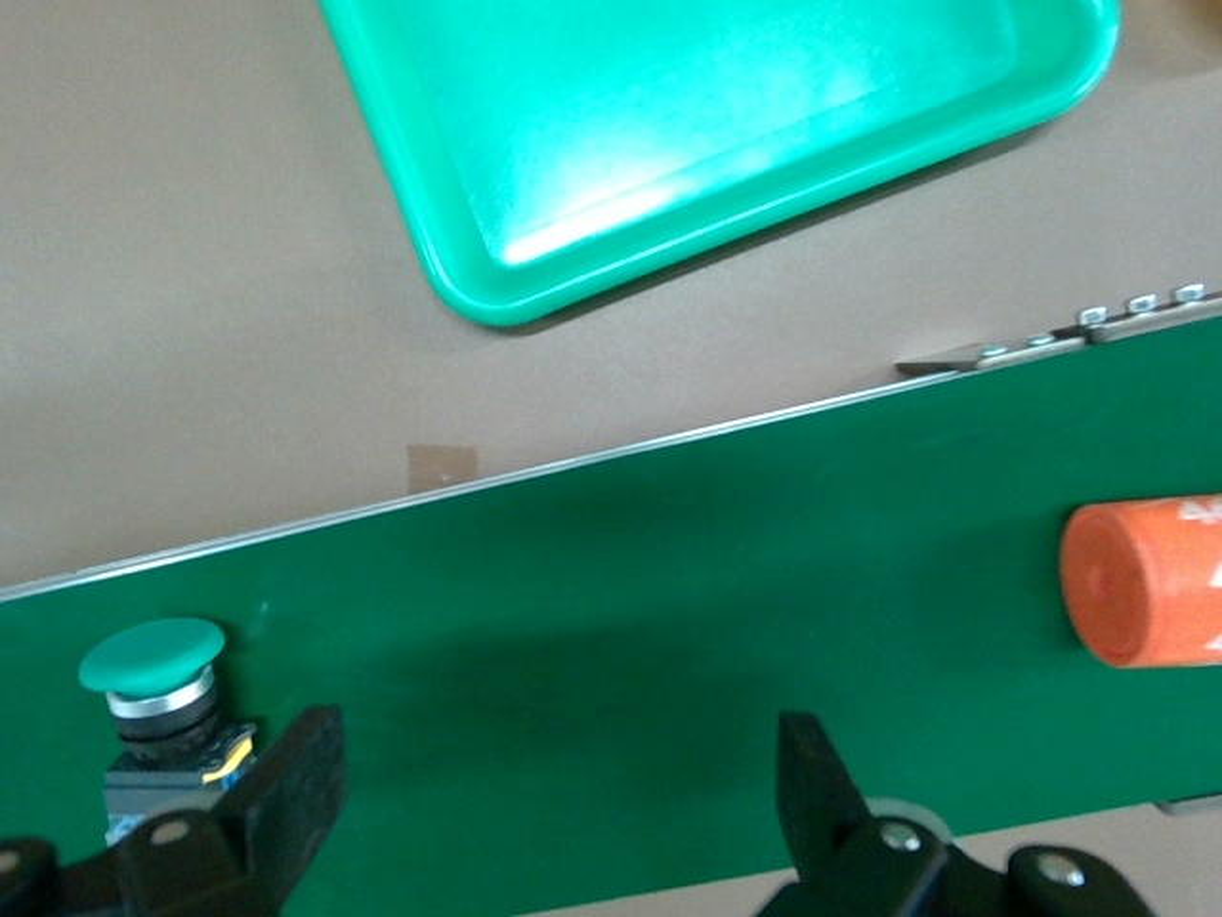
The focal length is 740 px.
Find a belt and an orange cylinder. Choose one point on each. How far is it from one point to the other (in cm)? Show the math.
Belt: pixel (516, 669), depth: about 24.1 cm
Orange cylinder: pixel (1148, 581), depth: about 19.1 cm
Difference across the image: about 17.6 cm
Depth difference = 24.1 - 19.1 = 5.0 cm
Total distance = sqrt(difference across the image^2 + depth difference^2) = sqrt(17.6^2 + 5.0^2) = 18.3 cm
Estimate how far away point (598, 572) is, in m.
0.236
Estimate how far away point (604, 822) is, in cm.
24.7
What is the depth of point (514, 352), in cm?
29.7
